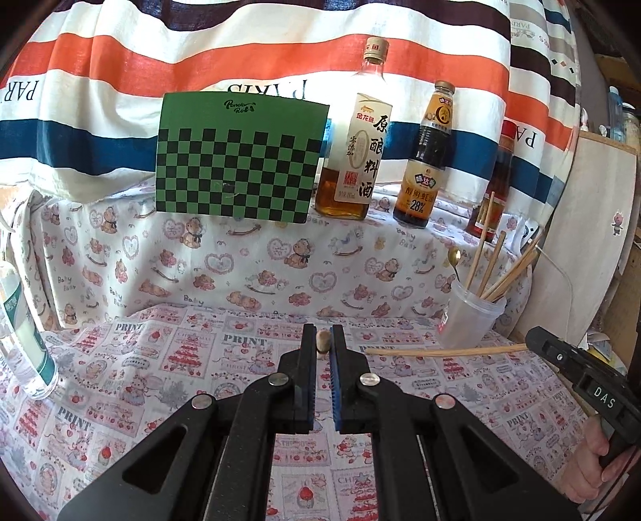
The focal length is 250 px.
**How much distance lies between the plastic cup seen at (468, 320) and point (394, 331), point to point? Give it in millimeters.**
around 118 millimeters

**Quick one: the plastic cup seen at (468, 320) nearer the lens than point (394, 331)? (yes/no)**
yes

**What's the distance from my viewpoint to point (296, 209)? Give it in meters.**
around 0.259 meters

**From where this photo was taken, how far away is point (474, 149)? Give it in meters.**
around 0.284 meters

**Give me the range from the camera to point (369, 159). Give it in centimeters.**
around 28.2 centimeters

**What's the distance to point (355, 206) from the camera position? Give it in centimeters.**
around 31.1 centimeters

